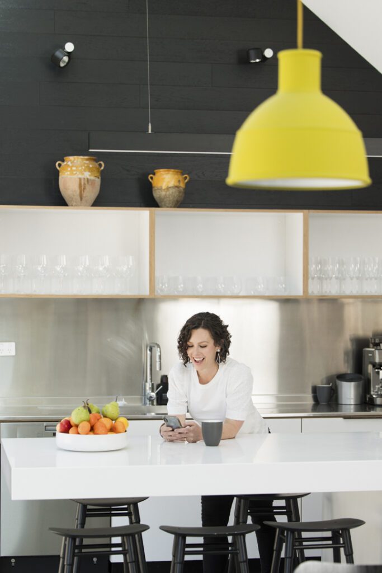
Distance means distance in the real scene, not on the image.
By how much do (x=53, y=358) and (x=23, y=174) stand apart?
122 cm

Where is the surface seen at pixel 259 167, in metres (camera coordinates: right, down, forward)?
(0.18, -0.31, 2.20)

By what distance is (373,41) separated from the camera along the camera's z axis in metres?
5.53

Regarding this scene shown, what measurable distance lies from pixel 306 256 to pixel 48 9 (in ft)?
7.68

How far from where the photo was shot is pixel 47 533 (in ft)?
16.2

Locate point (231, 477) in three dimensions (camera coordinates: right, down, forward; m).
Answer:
(0.15, 0.70, 3.06)

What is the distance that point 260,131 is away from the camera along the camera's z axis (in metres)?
2.21

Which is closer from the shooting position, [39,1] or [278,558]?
[278,558]

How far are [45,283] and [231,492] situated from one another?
8.16 feet

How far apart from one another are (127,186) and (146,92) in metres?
0.65

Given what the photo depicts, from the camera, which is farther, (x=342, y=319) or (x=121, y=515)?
(x=342, y=319)

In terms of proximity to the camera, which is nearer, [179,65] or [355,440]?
[355,440]

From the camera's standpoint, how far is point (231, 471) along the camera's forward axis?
306cm

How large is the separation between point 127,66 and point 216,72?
605 mm

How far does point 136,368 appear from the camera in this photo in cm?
556

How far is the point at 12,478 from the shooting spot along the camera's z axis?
117 inches

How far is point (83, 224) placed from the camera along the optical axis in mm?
5480

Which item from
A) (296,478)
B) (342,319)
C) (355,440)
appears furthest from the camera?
(342,319)

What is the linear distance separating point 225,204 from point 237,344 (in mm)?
956

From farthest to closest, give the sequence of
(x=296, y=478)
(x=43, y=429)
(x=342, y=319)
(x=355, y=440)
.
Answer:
(x=342, y=319)
(x=43, y=429)
(x=355, y=440)
(x=296, y=478)

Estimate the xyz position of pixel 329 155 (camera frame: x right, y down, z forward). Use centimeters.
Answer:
(36, -34, 217)

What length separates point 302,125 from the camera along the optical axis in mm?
2186

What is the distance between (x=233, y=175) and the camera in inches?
89.2
